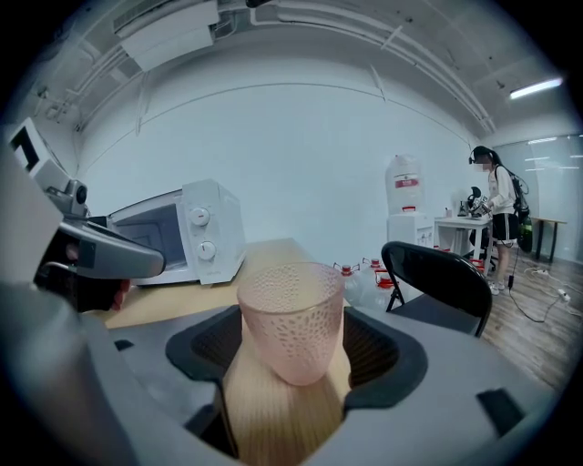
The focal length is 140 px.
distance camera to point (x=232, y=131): 85.1 centimetres.
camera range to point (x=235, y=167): 89.4 centimetres.
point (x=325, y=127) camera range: 91.6 centimetres.
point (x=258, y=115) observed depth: 85.2 centimetres.
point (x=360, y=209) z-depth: 103.1 centimetres.
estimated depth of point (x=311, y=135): 91.5 centimetres.
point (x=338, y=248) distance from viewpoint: 105.0 centimetres.
